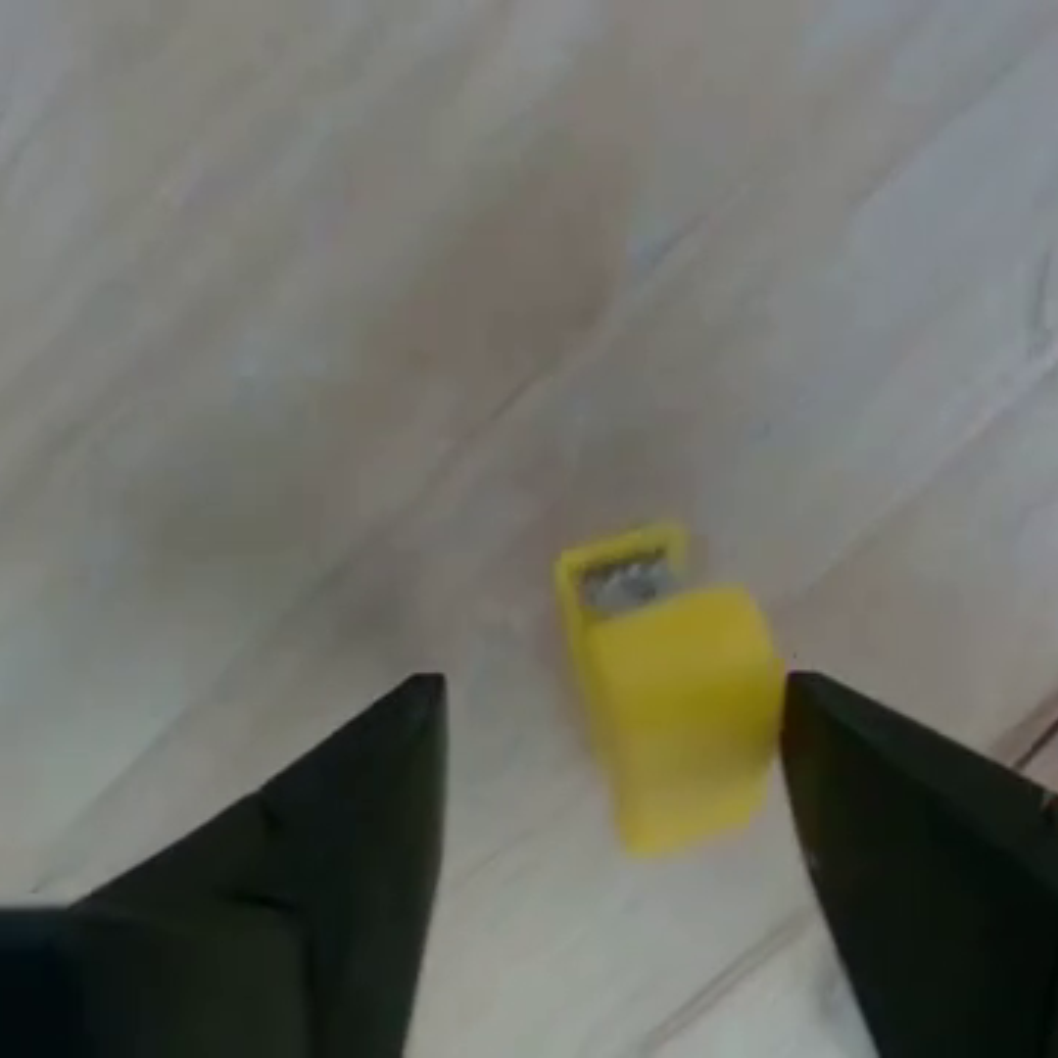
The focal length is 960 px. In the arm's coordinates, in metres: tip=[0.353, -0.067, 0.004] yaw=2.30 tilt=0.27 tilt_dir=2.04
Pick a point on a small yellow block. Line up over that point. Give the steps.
Small yellow block: at (674, 650)
Spot straight below the gripper: (610, 705)
Error right in the picture ≈ 0.004 m
Error up in the picture ≈ 0.012 m
Picture right, in the arm's axes = (cos(yaw), sin(yaw)) = (cos(2.30), sin(2.30)) = (-0.666, 0.746)
Picture up, in the arm's axes = (-sin(yaw), cos(yaw)) = (-0.746, -0.666)
Move = error right × picture right + error up × picture up = 0.004 × (-0.666, 0.746) + 0.012 × (-0.746, -0.666) = (-0.012, -0.005) m
New position = tip + move = (0.353, -0.067) + (-0.012, -0.005) = (0.341, -0.072) m
Length of the move = √((-0.012)² + (-0.005)²) = 0.013 m
Lined up before moving (within 0.02 m)? 0.013 < 0.02, so yes
